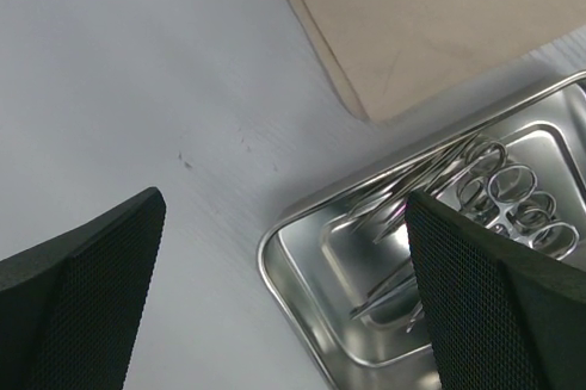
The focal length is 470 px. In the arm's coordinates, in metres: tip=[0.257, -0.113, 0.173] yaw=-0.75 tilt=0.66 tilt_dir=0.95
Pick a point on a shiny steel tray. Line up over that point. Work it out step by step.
Shiny steel tray: pixel (585, 131)
Spot straight below the gripper: (310, 118)
Offset right in the picture ≈ 0.175 m
Offset up in the picture ≈ -0.005 m
Picture right, in the arm's axes = (cos(yaw), sin(yaw)) = (cos(-0.75), sin(-0.75)) = (0.732, -0.682)
Picture up, in the arm's axes = (-sin(yaw), cos(yaw)) = (0.682, 0.732)
Move = offset right × picture right + offset up × picture up = 0.175 × (0.732, -0.682) + (-0.005) × (0.682, 0.732) = (0.125, -0.123) m
New position = tip + move = (0.257, -0.113) + (0.125, -0.123) = (0.382, -0.236) m
Length of the move = √(0.125² + (-0.123)²) = 0.175 m
Already lined up (within 0.02 m)? 0.175 ≥ 0.02, so no
